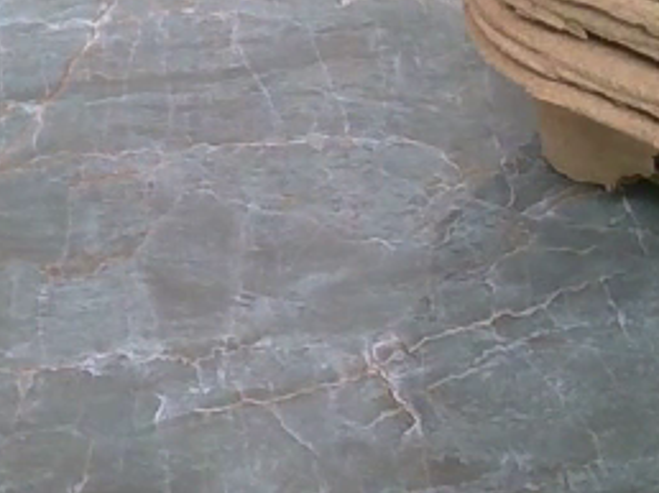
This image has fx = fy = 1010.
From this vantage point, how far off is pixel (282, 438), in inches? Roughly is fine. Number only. 7
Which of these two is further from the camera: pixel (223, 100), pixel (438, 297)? pixel (223, 100)
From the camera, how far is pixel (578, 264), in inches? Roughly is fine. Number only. 8
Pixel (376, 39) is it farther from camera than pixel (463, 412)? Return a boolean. true
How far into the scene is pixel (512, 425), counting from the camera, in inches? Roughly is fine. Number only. 8
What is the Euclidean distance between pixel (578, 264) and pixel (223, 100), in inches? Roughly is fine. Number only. 4
